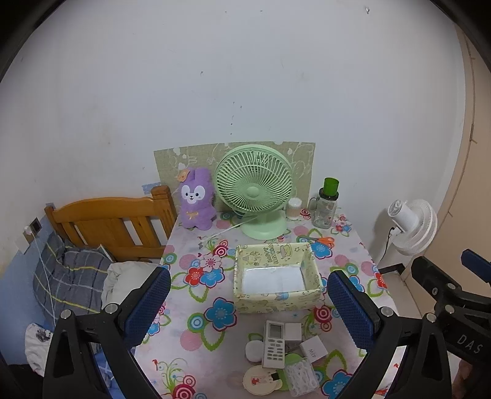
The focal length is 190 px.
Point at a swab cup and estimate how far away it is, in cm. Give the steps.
Location: (294, 209)
Endpoints: (291, 220), (294, 197)
Apparent span = sqrt((294 - 291)^2 + (220 - 197)^2) = 23 px
True span ≈ 8.9 cm
Distance from the camera = focal length * true span / apparent span = 190 * 8.9 / 23 = 73.5 cm
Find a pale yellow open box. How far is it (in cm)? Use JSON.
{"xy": [276, 278], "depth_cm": 50.3}
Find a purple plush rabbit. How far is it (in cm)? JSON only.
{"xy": [196, 199], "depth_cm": 64.0}
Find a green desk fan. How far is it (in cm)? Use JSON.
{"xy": [255, 190], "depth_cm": 48.2}
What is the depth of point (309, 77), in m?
0.48
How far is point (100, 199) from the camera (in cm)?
67.7
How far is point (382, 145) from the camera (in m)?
0.62
